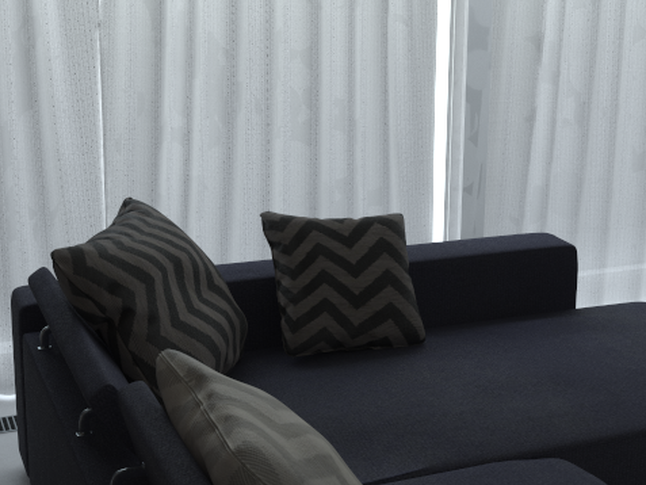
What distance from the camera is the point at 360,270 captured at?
3.21 metres

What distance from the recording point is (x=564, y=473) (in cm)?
258

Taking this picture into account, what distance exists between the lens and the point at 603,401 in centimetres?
289

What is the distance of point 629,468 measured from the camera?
2.79 m

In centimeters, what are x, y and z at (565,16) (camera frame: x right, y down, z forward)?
(84, -78, 405)

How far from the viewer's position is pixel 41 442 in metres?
2.83

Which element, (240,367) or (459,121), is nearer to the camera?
(240,367)

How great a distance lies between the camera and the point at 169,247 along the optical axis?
9.48ft

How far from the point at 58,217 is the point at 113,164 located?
0.22 m

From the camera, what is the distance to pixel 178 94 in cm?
373

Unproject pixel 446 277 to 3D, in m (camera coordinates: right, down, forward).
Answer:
(0.36, 0.10, 3.46)

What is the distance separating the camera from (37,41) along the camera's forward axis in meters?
3.50

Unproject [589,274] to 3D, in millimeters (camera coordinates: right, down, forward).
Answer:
(989, 119, 4380)

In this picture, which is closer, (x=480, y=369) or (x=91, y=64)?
(x=480, y=369)

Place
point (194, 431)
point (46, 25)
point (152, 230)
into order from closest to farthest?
point (194, 431), point (152, 230), point (46, 25)

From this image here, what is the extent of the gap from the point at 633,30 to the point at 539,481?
87.6 inches

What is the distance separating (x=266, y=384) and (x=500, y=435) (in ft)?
2.03

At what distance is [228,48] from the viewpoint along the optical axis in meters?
3.70

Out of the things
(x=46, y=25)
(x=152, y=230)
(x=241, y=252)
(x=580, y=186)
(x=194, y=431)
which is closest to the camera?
(x=194, y=431)

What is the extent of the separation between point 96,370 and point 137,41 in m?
1.56

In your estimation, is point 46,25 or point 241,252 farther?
point 241,252

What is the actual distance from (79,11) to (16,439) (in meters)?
1.24

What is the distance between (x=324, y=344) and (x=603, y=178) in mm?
1609
